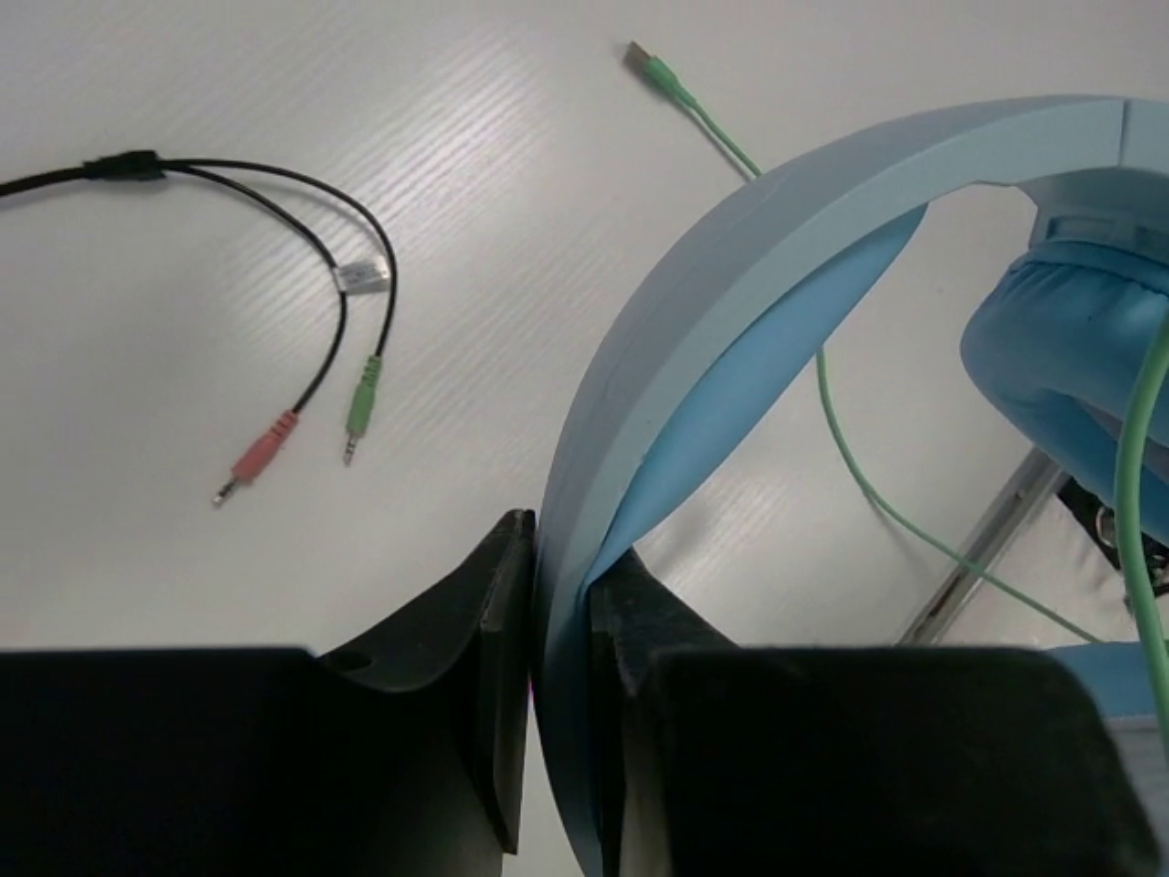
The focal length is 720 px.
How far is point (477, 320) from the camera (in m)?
0.331
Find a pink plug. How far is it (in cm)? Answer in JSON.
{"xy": [249, 466], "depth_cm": 29.5}
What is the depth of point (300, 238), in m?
0.308
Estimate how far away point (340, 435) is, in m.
0.311
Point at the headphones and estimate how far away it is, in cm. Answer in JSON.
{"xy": [757, 284], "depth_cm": 9.9}
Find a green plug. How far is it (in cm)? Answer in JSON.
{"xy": [368, 388], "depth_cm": 31.1}
